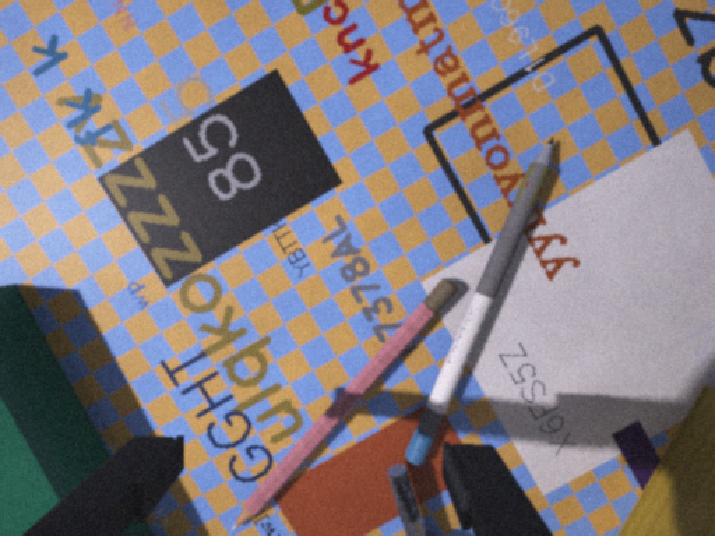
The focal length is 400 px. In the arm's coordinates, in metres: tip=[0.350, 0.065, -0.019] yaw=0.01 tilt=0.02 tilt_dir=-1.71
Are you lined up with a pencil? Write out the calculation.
Pencil: at (348, 399)
Where the gripper would land: (327, 385)
Offset right in the picture ≈ 0.009 m
Offset up in the picture ≈ -0.003 m
Picture right, in the arm's axes = (cos(yaw), sin(yaw)) = (cos(0.01), sin(0.01)) = (1.000, 0.010)
Picture up, in the arm's axes = (-sin(yaw), cos(yaw)) = (-0.010, 1.000)
Move = offset right × picture right + offset up × picture up = 0.009 × (1.000, 0.010) + (-0.003) × (-0.010, 1.000) = (0.009, -0.003) m
New position = tip + move = (0.350, 0.065) + (0.009, -0.003) = (0.359, 0.062) m
Length of the move = √(0.009² + (-0.003)²) = 0.009 m
Lined up (within 0.02 m)? 0.009 < 0.02, so yes
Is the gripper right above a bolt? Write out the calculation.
Bolt: at (407, 501)
Where the gripper would land: (327, 385)
Offset right in the picture ≈ 0.033 m
Offset up in the picture ≈ -0.040 m
Picture right, in the arm's axes = (cos(yaw), sin(yaw)) = (cos(0.01), sin(0.01)) = (1.000, 0.010)
Picture up, in the arm's axes = (-sin(yaw), cos(yaw)) = (-0.010, 1.000)
Move = offset right × picture right + offset up × picture up = 0.033 × (1.000, 0.010) + (-0.040) × (-0.010, 1.000) = (0.033, -0.040) m
New position = tip + move = (0.350, 0.065) + (0.033, -0.040) = (0.383, 0.025) m
Length of the move = √(0.033² + (-0.040)²) = 0.052 m
Lined up (within 0.02 m)? 0.052 ≥ 0.02, so no
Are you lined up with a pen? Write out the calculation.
Pen: at (481, 304)
Where the gripper would land: (327, 385)
Offset right in the picture ≈ 0.058 m
Offset up in the picture ≈ 0.036 m
Picture right, in the arm's axes = (cos(yaw), sin(yaw)) = (cos(0.01), sin(0.01)) = (1.000, 0.010)
Picture up, in the arm's axes = (-sin(yaw), cos(yaw)) = (-0.010, 1.000)
Move = offset right × picture right + offset up × picture up = 0.058 × (1.000, 0.010) + 0.036 × (-0.010, 1.000) = (0.058, 0.037) m
New position = tip + move = (0.350, 0.065) + (0.058, 0.037) = (0.408, 0.102) m
Length of the move = √(0.058² + 0.037²) = 0.069 m
Lined up (within 0.02 m)? 0.069 ≥ 0.02, so no
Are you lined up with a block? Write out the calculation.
Block: at (39, 425)
Where the gripper would land: (327, 385)
Offset right in the picture ≈ -0.101 m
Offset up in the picture ≈ -0.009 m
Picture right, in the arm's axes = (cos(yaw), sin(yaw)) = (cos(0.01), sin(0.01)) = (1.000, 0.010)
Picture up, in the arm's axes = (-sin(yaw), cos(yaw)) = (-0.010, 1.000)
Move = offset right × picture right + offset up × picture up = -0.101 × (1.000, 0.010) + (-0.009) × (-0.010, 1.000) = (-0.101, -0.010) m
New position = tip + move = (0.350, 0.065) + (-0.101, -0.010) = (0.249, 0.055) m
Length of the move = √((-0.101)² + (-0.010)²) = 0.101 m
Lined up (within 0.02 m)? 0.101 ≥ 0.02, so no
